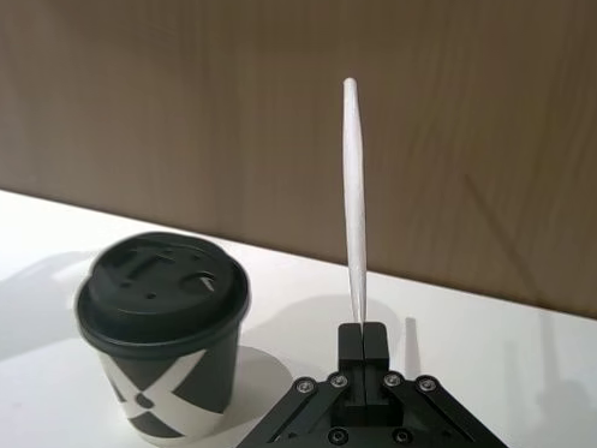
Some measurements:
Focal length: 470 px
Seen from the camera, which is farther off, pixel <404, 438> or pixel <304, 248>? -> pixel <304, 248>
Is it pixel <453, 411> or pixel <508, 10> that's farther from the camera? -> pixel <508, 10>
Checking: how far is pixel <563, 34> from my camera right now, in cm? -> approximately 29.8 centimeters
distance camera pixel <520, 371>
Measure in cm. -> approximately 32.5 centimeters
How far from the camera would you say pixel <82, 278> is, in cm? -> approximately 40.0 centimeters
